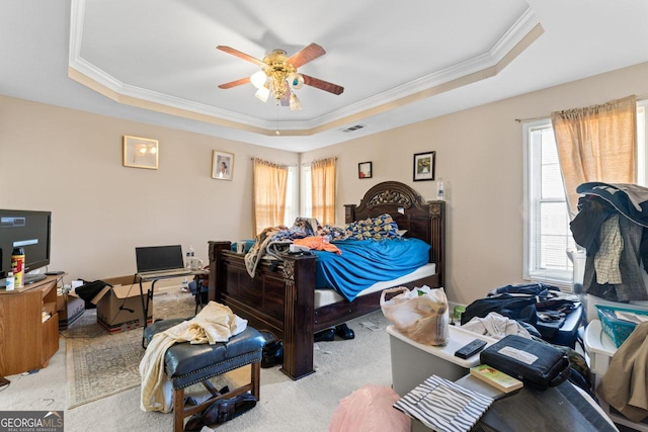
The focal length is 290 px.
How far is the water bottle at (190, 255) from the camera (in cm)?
454.9
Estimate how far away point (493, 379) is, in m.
0.959
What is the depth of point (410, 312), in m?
1.260
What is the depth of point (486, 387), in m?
0.949
